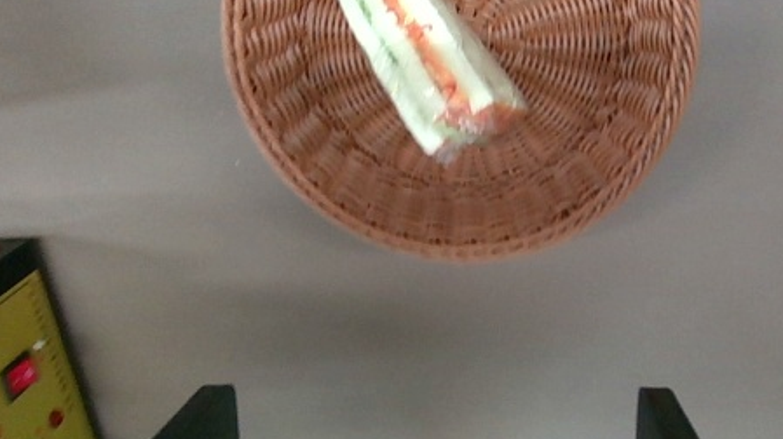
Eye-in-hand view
Question: Distance from the jaw tips to the basket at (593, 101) along the approach axis?
1: 0.477 m
2: 0.716 m
3: 0.318 m
Answer: 3

Question: For the gripper to line up with the basket, what vertical move in the end effector's frame is needed?
1: 0.055 m down
2: 0.055 m up
Answer: 2

Question: Align with the basket: left or right?
1: right
2: left
Answer: 1

